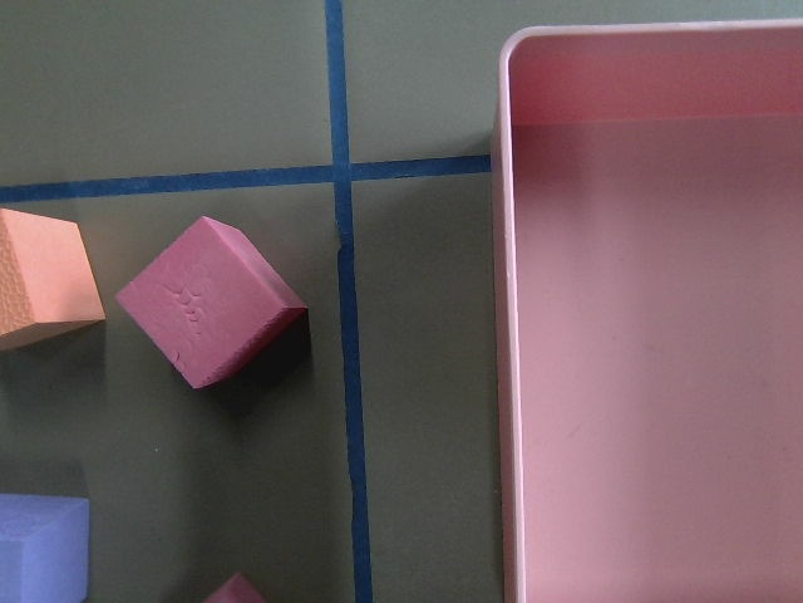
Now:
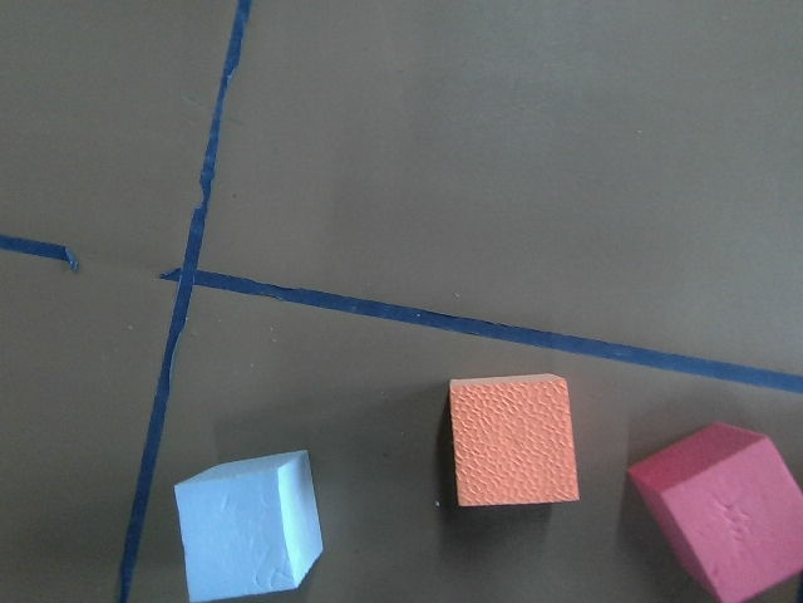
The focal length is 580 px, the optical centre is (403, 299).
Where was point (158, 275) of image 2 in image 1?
out of view
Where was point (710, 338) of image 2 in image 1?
[219, 150]
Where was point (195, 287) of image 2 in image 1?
out of view
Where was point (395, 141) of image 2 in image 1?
out of view
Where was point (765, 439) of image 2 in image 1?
[205, 218]
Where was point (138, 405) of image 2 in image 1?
out of view
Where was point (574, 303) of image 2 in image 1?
[84, 147]
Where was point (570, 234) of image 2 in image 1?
[67, 78]
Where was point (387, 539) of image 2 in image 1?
out of view
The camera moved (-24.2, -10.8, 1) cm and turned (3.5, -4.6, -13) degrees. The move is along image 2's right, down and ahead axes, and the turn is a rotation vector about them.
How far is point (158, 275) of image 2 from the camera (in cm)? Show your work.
Same point in image 1: out of view, so can't triangulate
Depth by eye ≈ 38.4 cm
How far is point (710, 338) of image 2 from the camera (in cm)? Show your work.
Same point in image 1: (219, 150)
Lens distortion: small
With the camera's turn undone = (219, 150) rotated by (-3.5, 4.6, 13) degrees = (304, 159)
Disparity in x = 304 − 710 = -406 px
Pixels from centre = 304 − 403 = -99 px
Depth = (focal length × move right − pixels from centre × move ahead) / disparity = (580 × (-24.2) − (-99) × 1) / (-406) = (-14036 − (-99)) / (-406) = -13937 / (-406) = 34.3 cm
